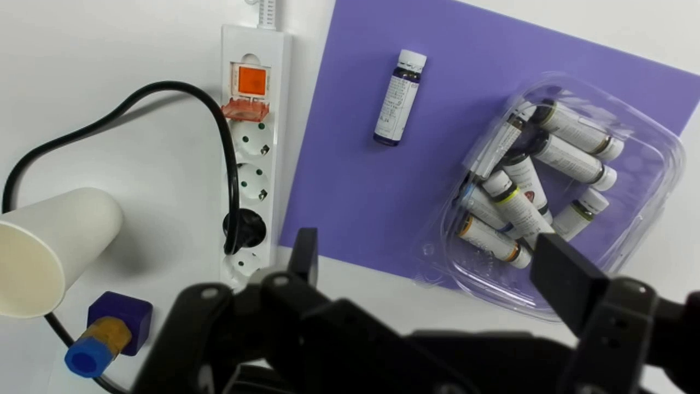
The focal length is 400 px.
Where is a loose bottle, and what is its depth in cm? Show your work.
Location: (398, 101)
Edge pixels: (385, 143), (414, 52)
Size in the image = √((414 - 385)² + (143 - 52)²) = 96 px
Physical size ≈ 7.7 cm
Depth = focal length · physical size / size in the image = 400 · 7.7 / 96 = 32.1 cm
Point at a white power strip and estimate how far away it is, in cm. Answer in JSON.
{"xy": [254, 148], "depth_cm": 34.8}
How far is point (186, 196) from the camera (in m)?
0.39
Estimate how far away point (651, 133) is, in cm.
35.8
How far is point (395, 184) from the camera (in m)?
0.38
